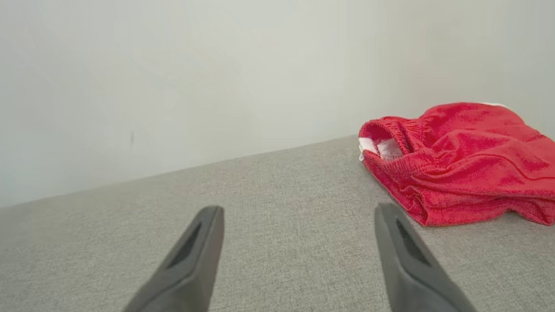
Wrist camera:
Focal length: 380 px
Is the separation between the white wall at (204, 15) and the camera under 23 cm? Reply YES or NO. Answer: NO
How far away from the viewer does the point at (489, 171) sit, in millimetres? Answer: 257 mm
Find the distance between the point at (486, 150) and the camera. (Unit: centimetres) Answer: 26.8 cm
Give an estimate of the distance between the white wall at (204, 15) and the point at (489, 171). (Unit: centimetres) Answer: 45.5 cm
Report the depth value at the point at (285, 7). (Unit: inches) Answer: 22.7 in
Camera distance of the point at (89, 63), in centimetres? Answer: 58.6 cm
